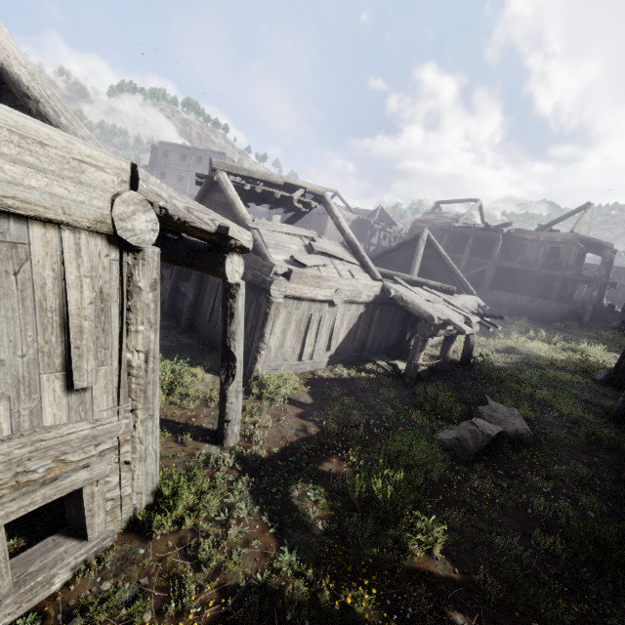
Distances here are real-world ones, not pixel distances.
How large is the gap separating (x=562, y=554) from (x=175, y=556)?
6.29 meters

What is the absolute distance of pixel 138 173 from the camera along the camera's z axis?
3469mm

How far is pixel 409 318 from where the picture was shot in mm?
13750

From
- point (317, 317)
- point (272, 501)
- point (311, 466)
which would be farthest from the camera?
point (317, 317)

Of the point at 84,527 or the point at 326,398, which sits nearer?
the point at 84,527

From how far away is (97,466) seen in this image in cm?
376

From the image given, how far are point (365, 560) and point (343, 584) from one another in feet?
1.80

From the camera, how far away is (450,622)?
398 cm

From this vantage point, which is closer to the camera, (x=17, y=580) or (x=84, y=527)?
(x=17, y=580)

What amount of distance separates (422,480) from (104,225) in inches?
269

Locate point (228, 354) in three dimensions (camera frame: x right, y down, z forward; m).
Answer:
(-1.61, 0.79, 5.97)

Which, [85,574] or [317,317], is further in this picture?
[317,317]

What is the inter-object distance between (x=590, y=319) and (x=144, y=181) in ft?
102

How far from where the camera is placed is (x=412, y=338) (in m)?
13.4

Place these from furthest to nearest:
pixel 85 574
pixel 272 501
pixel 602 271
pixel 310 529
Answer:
1. pixel 602 271
2. pixel 272 501
3. pixel 310 529
4. pixel 85 574

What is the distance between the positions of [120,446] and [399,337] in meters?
11.8

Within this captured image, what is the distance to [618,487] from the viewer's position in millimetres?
7191

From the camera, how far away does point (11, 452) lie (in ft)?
9.73

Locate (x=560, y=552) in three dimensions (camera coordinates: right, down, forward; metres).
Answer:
(4.17, 4.04, 5.27)

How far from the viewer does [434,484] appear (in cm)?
642

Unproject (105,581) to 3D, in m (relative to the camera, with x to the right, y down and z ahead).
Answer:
(-2.49, 3.25, 3.77)

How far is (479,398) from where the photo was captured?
35.4 ft

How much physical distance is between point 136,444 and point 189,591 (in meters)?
1.88
